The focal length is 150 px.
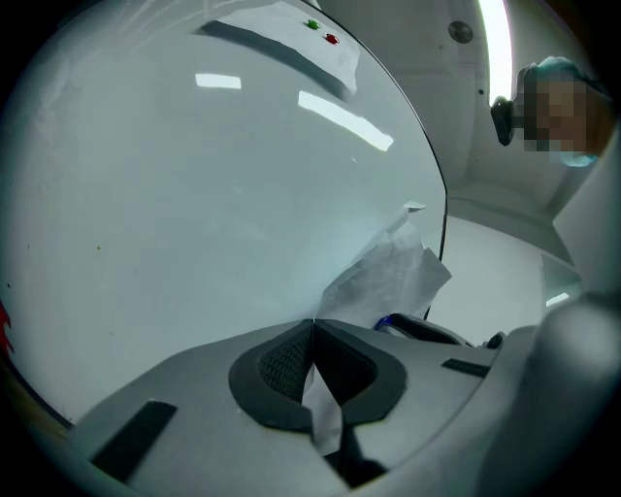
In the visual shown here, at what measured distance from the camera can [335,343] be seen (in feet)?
0.263

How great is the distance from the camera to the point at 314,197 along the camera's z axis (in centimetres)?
11.0

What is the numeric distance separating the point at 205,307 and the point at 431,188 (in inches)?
19.01

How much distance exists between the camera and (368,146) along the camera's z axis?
15.2 centimetres

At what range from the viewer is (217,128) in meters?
0.070

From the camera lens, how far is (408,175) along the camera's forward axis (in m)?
0.217

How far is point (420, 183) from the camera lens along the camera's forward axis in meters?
0.254

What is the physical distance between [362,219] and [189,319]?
6.24 inches

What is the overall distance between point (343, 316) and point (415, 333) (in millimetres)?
101

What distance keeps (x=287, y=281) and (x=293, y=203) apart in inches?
2.18

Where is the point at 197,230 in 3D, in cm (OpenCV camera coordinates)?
(-6.3, -1.0, 6.9)

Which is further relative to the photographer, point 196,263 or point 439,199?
point 439,199

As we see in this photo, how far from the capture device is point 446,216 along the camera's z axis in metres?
0.408

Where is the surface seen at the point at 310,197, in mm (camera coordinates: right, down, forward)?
(-1, -39, 108)

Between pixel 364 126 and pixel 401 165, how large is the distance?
0.319 ft

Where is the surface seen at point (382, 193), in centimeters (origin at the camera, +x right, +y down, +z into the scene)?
(8.7, -6.7, 16.4)

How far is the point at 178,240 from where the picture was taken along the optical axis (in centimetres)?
6.3

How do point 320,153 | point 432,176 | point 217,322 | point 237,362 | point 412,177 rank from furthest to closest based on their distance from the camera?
point 432,176 → point 412,177 → point 320,153 → point 217,322 → point 237,362

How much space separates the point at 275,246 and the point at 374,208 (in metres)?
0.118

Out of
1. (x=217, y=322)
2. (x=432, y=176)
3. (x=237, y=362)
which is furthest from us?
(x=432, y=176)

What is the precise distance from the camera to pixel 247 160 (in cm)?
8.2

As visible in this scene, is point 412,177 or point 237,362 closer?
point 237,362

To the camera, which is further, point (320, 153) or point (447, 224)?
point (447, 224)
